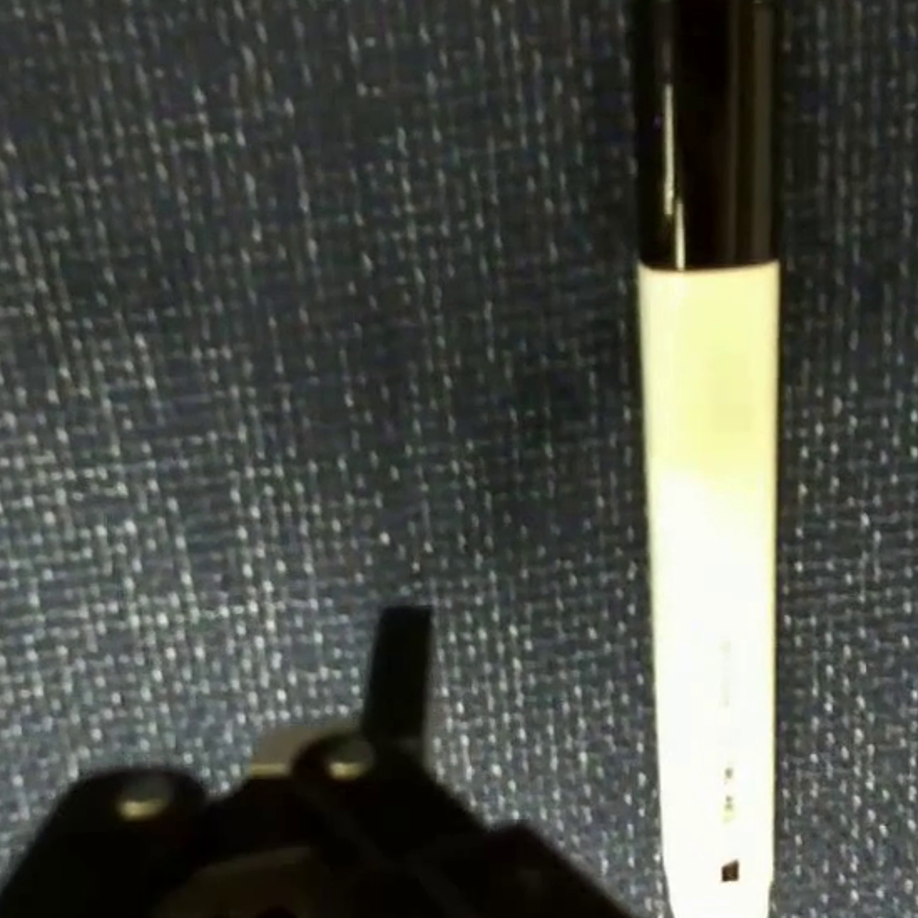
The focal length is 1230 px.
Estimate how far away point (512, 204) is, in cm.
16.0
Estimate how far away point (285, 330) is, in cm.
16.5
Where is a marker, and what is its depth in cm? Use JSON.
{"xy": [704, 12], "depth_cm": 14.4}
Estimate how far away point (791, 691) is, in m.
0.187
